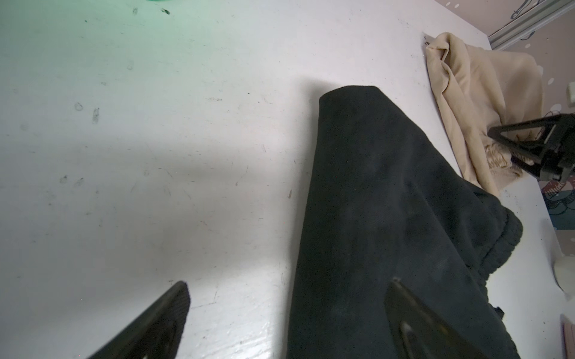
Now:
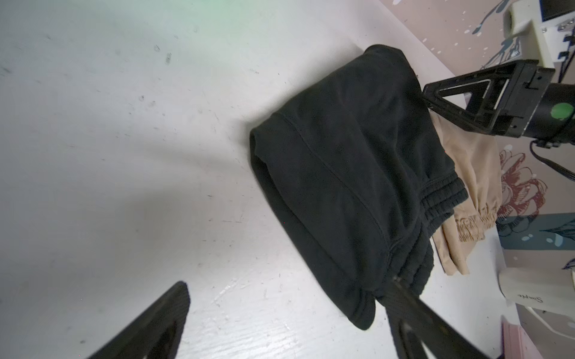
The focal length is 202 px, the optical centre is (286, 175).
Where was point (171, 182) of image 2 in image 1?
[116, 279]
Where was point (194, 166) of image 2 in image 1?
[146, 248]
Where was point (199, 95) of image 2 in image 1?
[143, 152]
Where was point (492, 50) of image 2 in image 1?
out of view
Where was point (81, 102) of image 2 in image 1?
out of view
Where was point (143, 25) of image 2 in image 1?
[57, 80]
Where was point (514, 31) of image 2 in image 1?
out of view
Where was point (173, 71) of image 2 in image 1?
[104, 130]
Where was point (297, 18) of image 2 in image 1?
[267, 12]
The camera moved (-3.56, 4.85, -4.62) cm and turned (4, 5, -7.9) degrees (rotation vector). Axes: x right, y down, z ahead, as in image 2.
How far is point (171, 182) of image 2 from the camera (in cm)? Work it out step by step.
Match in image 1: (116, 279)
Lens distortion: small, but non-square pixels can throw off triangulation
Depth ≈ 16.0 cm
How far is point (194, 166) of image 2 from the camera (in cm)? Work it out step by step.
Match in image 1: (146, 248)
Lens distortion: small
Corrected for the turn = (146, 248) rotated by (-4, -5, 7.9) degrees = (103, 247)
Parallax in x = 103 - 194 = -91 px
Pixels from centre = 103 - 286 = -183 px
Depth = (focal length · move right - pixels from centre · move ahead) / parallax = (202 · (-3.56) - (-183) · (-4.62)) / (-91) = (-719.12 - 845.46) / (-91) = -1564.58 / (-91) = 17.2 cm
